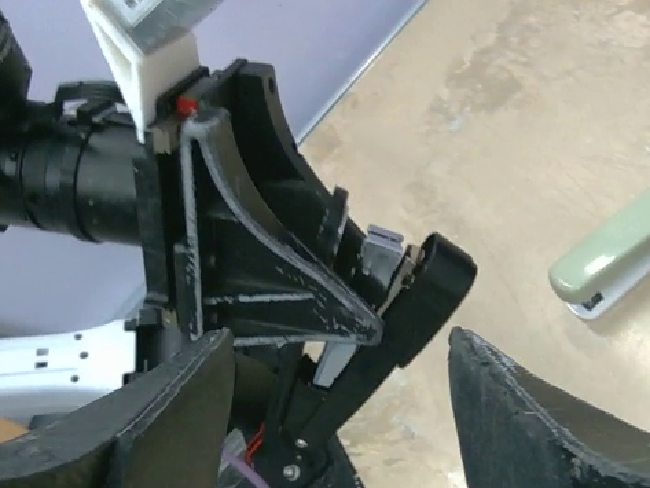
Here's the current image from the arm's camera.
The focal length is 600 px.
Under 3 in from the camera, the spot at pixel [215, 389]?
nope
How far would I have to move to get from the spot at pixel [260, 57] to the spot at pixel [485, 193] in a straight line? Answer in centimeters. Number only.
31.3
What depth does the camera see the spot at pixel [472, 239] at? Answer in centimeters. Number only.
48.8
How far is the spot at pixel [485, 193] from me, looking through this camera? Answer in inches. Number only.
19.6
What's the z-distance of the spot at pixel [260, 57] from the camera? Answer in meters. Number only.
0.669
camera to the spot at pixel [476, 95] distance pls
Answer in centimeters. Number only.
54.6
